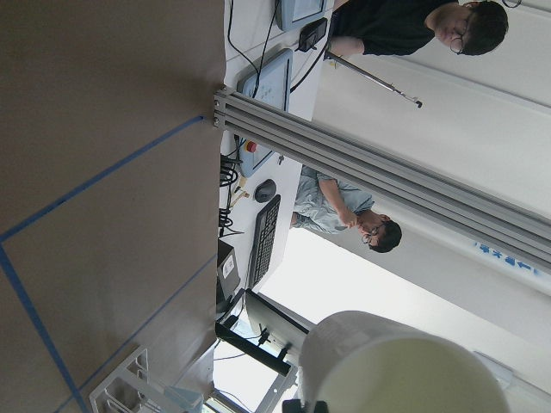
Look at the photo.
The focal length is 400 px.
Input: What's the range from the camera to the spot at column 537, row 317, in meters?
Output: Approximately 2.269 meters.
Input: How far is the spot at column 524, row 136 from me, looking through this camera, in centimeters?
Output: Approximately 226.2 centimeters.
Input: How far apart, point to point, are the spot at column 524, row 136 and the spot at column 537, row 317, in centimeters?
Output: That's roughly 103.2 centimeters.
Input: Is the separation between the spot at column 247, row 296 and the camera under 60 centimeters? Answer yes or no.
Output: No.
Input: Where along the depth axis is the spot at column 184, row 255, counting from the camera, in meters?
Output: Roughly 0.811 meters from the viewpoint.
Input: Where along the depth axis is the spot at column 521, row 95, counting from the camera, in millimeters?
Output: The spot at column 521, row 95 sits about 2158 millimeters away.
